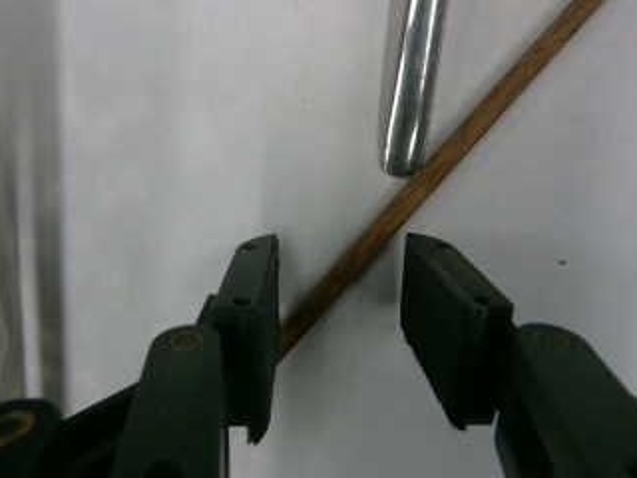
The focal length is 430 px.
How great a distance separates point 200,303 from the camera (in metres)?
0.116

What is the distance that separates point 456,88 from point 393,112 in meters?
0.016

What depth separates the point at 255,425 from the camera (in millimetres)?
74

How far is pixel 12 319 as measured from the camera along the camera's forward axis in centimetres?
11.6

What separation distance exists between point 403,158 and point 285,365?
6.4cm

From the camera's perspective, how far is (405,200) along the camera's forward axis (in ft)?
0.361

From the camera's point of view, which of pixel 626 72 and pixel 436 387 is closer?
pixel 436 387

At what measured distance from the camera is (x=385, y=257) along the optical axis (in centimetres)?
11.4

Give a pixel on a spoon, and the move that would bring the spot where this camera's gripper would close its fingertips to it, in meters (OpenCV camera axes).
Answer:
(413, 84), offset (0.016, -0.044, -0.010)

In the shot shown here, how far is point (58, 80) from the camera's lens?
0.104m

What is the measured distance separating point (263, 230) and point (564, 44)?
85 millimetres

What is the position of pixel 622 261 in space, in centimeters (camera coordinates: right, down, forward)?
(7.9, 0.6, 11.4)

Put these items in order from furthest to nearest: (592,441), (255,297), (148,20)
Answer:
(148,20)
(255,297)
(592,441)

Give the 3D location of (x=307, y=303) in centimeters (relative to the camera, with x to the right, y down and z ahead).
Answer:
(-0.3, 1.7, 11.6)

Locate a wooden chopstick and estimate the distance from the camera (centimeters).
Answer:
(442, 156), 10.8 centimeters

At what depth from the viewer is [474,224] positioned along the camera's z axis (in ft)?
0.366

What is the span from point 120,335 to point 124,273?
18 mm

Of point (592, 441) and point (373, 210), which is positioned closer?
point (592, 441)

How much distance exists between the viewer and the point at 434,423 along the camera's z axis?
0.405 ft
